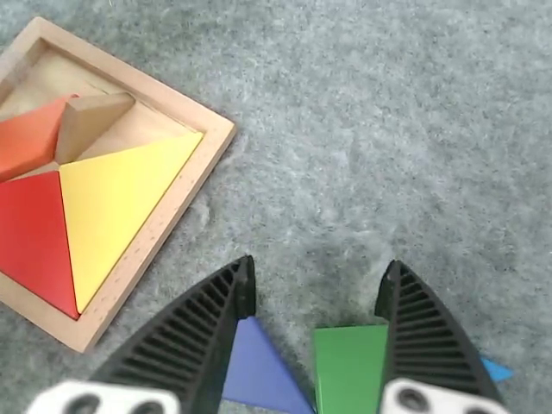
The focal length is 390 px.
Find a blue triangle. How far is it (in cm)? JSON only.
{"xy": [260, 381], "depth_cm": 17.3}
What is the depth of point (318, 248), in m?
0.193
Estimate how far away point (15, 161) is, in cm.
19.0
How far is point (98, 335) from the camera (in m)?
0.183
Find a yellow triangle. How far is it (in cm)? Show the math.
Location: (112, 191)
Opposite edges: (60, 168), (141, 224)
Span in the image = sqrt((141 - 60)^2 + (224 - 168)^2) = 98 px
Actual span: about 5.0 cm
Distance = focal length * actual span / span in the image = 390 * 5.0 / 98 = 19.9 cm
